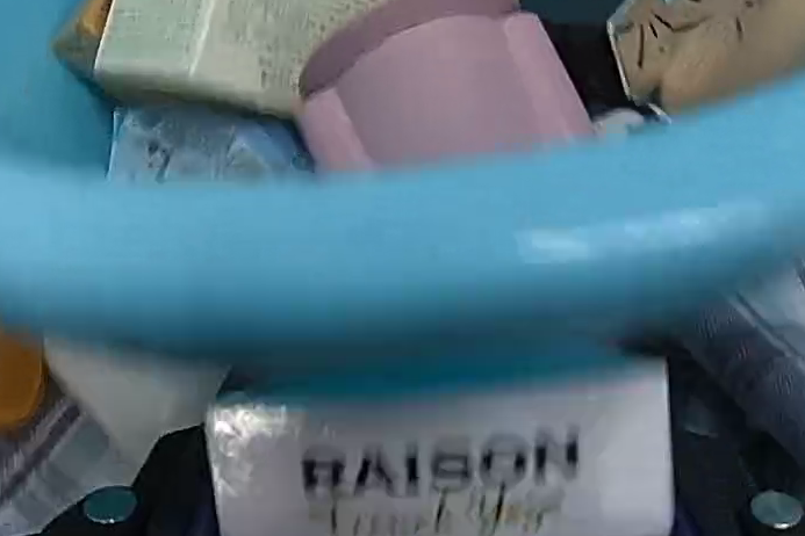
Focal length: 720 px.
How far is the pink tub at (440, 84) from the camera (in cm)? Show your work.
Actual size ≈ 6.0 cm
Opposite edges: (302, 89), (557, 57)
Size in pixels = sqrt((557 - 302)^2 + (89 - 57)^2) = 257 px
Distance = focal length * actual size / size in pixels = 720 * 6.0 / 257 = 16.8 cm
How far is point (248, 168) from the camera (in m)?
0.166
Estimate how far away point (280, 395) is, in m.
0.080
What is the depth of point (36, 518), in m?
0.145
